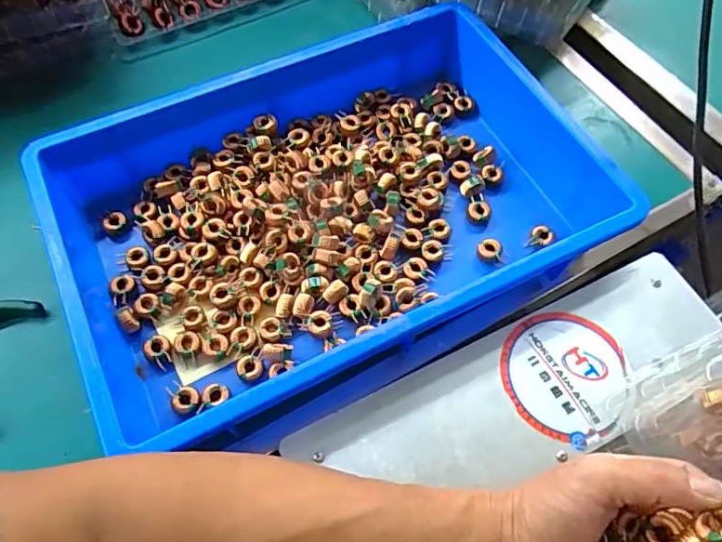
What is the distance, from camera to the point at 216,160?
0.490 metres

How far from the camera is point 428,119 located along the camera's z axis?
1.749 ft

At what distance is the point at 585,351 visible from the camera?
40.5 cm

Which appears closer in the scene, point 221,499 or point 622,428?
point 221,499

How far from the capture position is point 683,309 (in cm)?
42.2

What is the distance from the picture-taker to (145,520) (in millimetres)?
283

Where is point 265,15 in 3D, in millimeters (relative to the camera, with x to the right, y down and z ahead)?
(-115, -306, 630)

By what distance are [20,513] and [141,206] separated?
28.4 cm

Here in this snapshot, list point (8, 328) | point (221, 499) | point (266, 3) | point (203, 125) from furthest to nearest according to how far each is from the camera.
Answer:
point (266, 3) → point (203, 125) → point (8, 328) → point (221, 499)

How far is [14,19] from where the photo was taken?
0.495m

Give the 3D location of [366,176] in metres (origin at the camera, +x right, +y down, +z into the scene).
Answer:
(0.005, -0.088, 0.491)

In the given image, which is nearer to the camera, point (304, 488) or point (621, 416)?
point (304, 488)

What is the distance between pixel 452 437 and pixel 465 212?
0.215 metres

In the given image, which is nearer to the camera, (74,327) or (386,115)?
(74,327)

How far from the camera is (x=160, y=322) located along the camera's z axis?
0.437 metres

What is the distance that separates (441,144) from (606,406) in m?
0.276

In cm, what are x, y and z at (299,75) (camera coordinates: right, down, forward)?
(-5.7, -18.1, 49.0)

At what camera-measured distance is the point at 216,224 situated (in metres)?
0.460

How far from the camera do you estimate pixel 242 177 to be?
0.483 meters

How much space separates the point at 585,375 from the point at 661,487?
0.132 metres

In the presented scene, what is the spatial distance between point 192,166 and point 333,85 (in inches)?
6.17

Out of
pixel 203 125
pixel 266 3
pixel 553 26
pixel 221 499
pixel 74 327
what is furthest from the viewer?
pixel 266 3

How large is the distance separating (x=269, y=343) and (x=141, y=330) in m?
0.108
